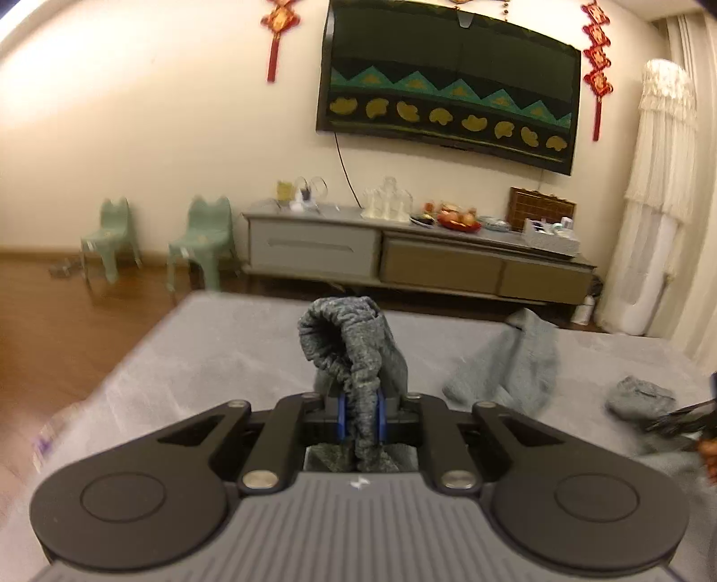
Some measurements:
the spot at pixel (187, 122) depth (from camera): 1.52 metres
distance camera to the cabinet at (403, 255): 1.48 metres
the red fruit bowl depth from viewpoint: 1.48 metres
